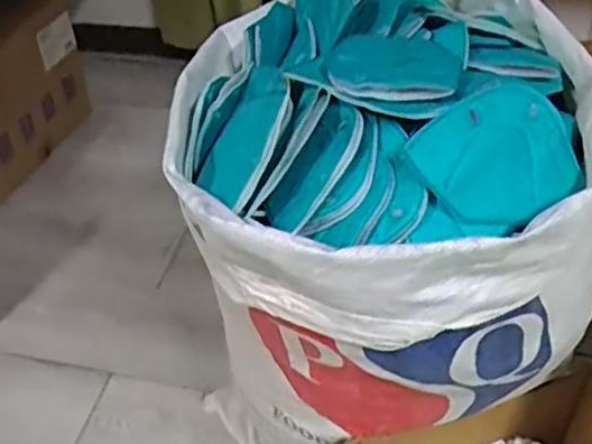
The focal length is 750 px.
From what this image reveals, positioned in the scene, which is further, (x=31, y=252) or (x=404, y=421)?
(x=31, y=252)

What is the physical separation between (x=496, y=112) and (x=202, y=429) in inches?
29.23

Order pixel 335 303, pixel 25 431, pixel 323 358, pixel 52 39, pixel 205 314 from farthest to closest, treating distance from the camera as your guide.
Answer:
pixel 52 39, pixel 205 314, pixel 25 431, pixel 323 358, pixel 335 303

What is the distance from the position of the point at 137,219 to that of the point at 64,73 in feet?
1.475

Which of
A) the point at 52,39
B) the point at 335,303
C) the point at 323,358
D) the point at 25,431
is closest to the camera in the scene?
the point at 335,303

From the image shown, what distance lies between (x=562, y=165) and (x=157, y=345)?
0.813 metres

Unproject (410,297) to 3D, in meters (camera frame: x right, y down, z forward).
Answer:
(0.083, 0.055, 0.543)

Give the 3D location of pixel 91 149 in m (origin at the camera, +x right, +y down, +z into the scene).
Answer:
(-0.443, -0.156, 1.599)

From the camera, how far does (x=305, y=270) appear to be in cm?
55.1

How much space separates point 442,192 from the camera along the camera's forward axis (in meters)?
0.560

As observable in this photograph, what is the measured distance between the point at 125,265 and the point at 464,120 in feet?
3.170

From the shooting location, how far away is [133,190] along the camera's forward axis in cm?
154.7

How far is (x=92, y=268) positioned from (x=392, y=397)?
2.803ft

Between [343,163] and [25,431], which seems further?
[25,431]

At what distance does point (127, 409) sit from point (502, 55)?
79.9 centimetres

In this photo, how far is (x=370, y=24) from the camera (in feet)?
2.362

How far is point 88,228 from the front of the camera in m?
1.476

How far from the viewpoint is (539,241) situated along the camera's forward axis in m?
0.531

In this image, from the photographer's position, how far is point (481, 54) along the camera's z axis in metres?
0.673

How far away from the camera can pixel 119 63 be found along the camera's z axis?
5.895 ft

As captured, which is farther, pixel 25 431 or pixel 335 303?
pixel 25 431

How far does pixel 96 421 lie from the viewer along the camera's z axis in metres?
1.160

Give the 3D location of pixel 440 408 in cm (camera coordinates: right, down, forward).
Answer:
(13.4, 17.3, 69.7)
